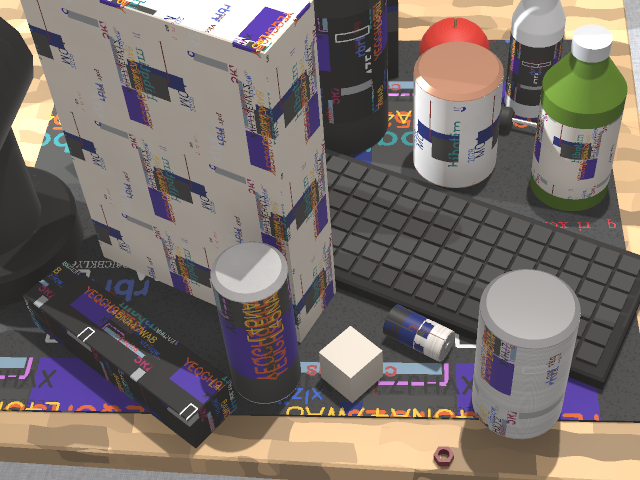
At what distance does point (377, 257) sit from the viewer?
35.02 inches

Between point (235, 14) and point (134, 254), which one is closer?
point (235, 14)

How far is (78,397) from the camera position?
0.838 m

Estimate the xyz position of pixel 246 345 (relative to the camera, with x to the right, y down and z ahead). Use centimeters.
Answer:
(-5.2, 7.4, 76.3)

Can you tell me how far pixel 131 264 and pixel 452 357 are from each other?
27.9 centimetres

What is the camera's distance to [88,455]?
32.09 inches

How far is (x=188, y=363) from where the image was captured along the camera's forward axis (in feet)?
2.637

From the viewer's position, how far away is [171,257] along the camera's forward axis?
0.869 meters

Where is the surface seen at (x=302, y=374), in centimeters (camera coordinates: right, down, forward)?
(-1.4, 10.4, 83.9)

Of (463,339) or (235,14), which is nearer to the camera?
(235,14)

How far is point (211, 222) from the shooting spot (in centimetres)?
80.0

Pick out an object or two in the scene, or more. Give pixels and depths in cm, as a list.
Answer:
- can [456,113]: 88.6 cm
- battery [418,332]: 82.9 cm

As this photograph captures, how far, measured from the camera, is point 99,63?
73.1 centimetres

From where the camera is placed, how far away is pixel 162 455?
80.5 centimetres

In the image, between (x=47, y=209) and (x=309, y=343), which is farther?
(x=47, y=209)

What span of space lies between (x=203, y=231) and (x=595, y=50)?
1.070 feet

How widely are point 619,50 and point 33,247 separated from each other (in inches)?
23.26

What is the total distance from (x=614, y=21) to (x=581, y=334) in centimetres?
41.1
